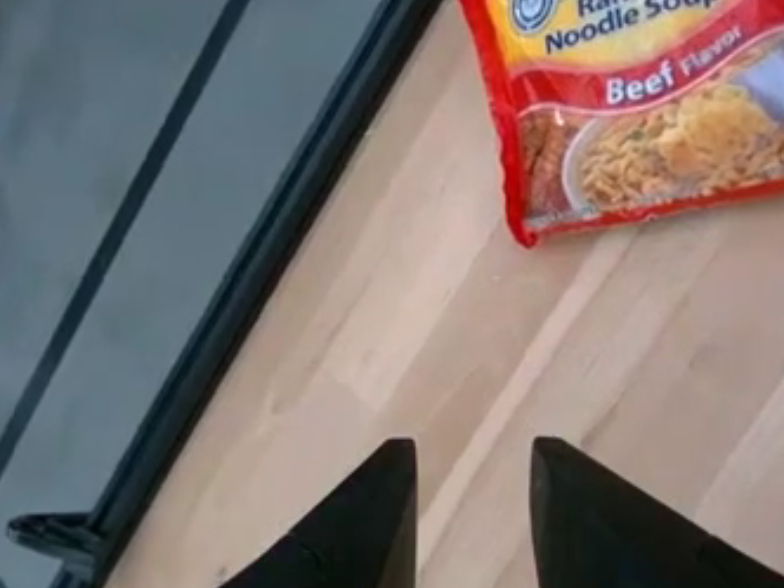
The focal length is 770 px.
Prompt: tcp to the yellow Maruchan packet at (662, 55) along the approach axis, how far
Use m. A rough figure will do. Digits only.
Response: 0.21

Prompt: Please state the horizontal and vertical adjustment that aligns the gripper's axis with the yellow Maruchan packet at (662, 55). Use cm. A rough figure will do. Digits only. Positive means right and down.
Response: [9, -6]

